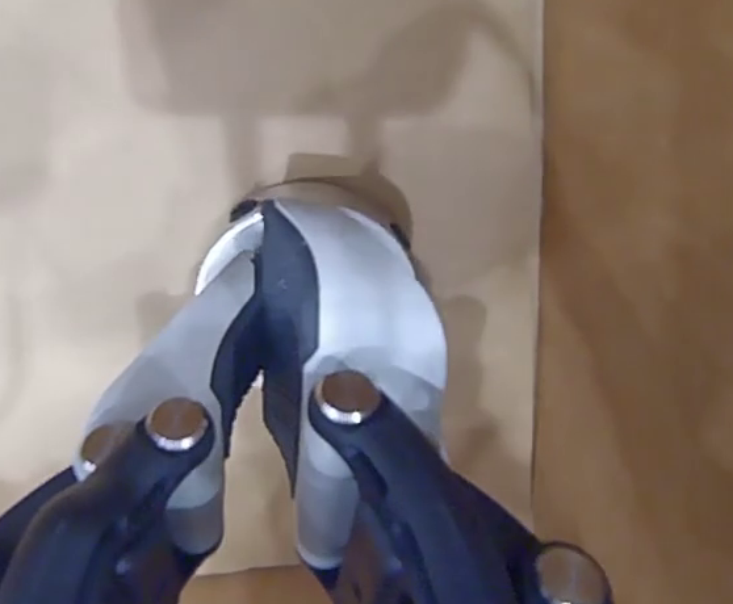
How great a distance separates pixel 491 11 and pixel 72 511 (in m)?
0.12

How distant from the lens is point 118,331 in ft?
0.51

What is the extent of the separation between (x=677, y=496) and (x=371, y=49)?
0.335 ft

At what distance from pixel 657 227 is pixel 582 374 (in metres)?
0.05

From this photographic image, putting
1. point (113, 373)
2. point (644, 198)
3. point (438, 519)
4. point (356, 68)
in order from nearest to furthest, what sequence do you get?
point (438, 519) → point (644, 198) → point (356, 68) → point (113, 373)

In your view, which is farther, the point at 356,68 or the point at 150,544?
the point at 356,68

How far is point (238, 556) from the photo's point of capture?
197 mm

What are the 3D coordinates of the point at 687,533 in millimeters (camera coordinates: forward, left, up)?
(114, -53, -39)

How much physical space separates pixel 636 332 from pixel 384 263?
0.177 feet

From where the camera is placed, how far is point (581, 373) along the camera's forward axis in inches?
5.93

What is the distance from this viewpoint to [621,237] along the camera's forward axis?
11.9 cm

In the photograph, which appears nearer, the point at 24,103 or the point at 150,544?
the point at 150,544

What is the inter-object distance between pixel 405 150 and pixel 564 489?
3.88 inches

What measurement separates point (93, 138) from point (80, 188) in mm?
13

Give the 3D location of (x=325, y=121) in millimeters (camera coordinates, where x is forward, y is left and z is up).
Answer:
(136, 10, 40)

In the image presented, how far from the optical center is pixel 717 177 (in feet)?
0.29

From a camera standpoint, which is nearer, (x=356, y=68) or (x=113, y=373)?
(x=356, y=68)

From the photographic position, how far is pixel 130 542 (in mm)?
74

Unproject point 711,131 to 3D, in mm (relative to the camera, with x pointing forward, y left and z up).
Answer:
(87, -46, 23)

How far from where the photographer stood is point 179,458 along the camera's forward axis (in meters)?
0.08

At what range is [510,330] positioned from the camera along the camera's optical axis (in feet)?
0.56

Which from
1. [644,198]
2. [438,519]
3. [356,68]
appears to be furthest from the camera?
[356,68]

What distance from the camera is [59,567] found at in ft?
0.21
